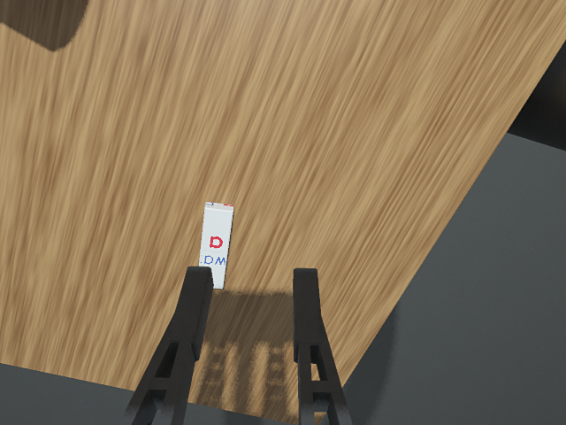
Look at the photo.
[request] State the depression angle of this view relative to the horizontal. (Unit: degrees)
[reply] 66
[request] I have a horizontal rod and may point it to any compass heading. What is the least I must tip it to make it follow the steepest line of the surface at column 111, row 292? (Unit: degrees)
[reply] 0
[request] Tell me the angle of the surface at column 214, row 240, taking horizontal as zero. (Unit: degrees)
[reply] 0
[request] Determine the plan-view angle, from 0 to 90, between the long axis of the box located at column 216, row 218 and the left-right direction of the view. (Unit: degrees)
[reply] 80
